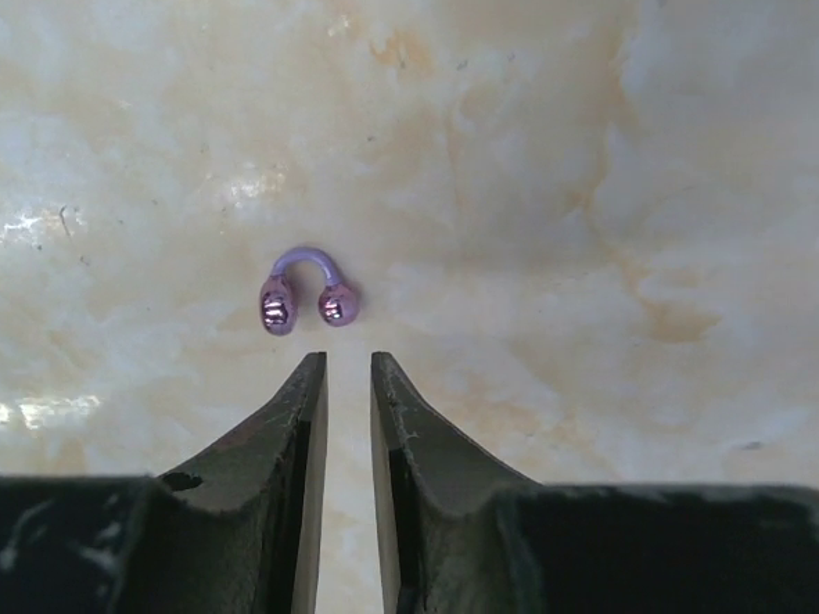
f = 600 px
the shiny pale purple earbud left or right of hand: Left
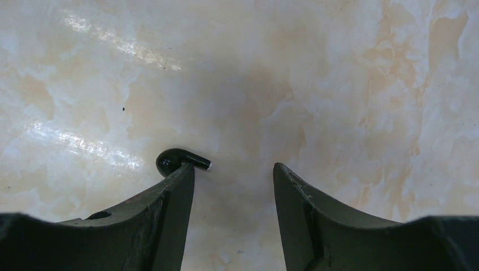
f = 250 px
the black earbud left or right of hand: Left
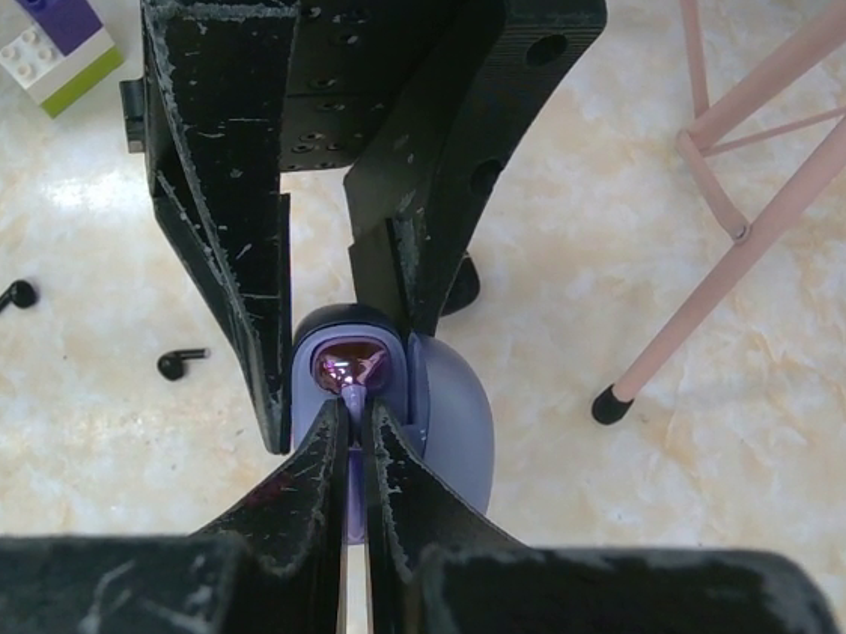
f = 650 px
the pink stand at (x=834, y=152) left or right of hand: Right
